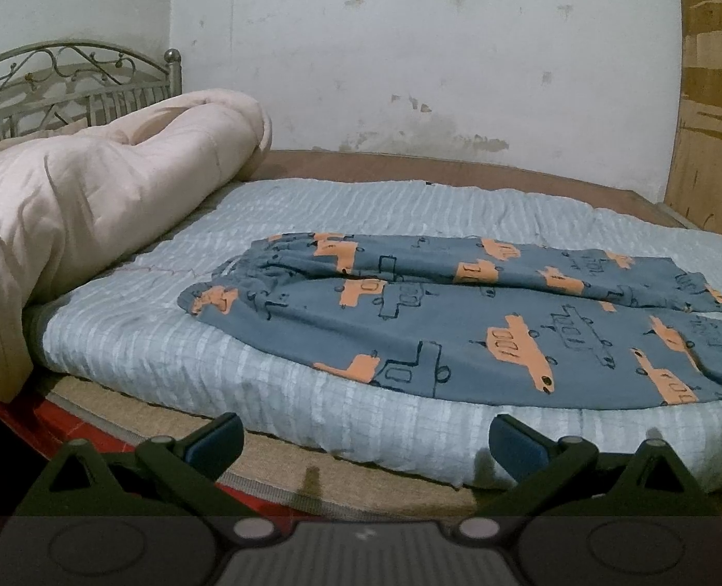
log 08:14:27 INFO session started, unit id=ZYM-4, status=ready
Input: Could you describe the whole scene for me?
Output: A pair of blue-grey trousers with an orange and black vehicle print lies on a bed with a pale blue striped cover. A thick cream duvet is bunched up on the left near a metal headboard, and the white wall behind has peeling patches. Two dark gripper jaws with blue pads reach in from the bottom of the view.
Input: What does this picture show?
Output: It shows a patterned blue-grey garment laid out on a bed, seen from just behind a two-jawed gripper.
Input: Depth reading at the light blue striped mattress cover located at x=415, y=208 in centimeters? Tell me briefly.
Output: Looks like 61.6 centimetres.
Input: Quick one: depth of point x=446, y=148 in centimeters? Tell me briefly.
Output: Roughly 146.3 centimetres.
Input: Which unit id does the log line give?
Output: ZYM-4
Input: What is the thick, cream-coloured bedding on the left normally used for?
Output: It is normally used to keep a person warm while they sleep.
